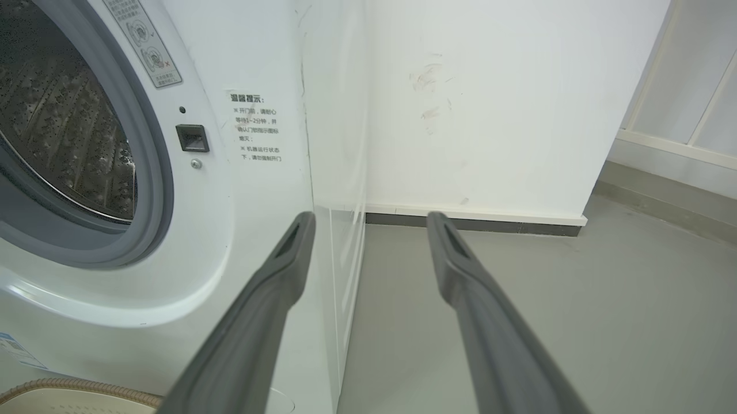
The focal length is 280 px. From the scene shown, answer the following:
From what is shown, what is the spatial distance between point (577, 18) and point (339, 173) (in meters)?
0.718

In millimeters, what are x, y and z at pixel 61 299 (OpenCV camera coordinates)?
(-416, 131, 365)

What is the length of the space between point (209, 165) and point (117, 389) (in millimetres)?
365

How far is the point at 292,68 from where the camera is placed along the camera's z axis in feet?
0.584

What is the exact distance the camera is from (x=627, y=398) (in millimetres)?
488

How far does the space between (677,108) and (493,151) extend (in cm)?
89.8

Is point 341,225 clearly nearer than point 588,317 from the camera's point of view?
Yes

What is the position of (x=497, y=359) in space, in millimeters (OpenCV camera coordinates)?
(29, 35, 63)

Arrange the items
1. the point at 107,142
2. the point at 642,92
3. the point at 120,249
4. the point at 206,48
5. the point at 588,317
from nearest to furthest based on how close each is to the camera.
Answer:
the point at 206,48, the point at 120,249, the point at 107,142, the point at 588,317, the point at 642,92

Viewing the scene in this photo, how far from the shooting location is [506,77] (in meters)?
0.715

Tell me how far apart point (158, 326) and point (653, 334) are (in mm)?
948

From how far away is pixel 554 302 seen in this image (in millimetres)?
684

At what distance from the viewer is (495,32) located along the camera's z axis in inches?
26.40

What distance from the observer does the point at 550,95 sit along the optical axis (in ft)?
2.373

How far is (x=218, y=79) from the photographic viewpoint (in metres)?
0.184

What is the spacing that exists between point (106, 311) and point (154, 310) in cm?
8.0

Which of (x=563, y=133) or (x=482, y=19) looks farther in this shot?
(x=563, y=133)

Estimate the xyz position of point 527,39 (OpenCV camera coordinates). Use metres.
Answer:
(0.382, -0.395, 0.670)

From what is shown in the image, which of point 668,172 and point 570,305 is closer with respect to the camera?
point 570,305

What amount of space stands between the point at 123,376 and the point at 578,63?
1.129 m

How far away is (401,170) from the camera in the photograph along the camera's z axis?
874mm

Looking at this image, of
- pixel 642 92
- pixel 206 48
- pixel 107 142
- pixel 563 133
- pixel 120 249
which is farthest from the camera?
pixel 642 92

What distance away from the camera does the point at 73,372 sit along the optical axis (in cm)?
45.6
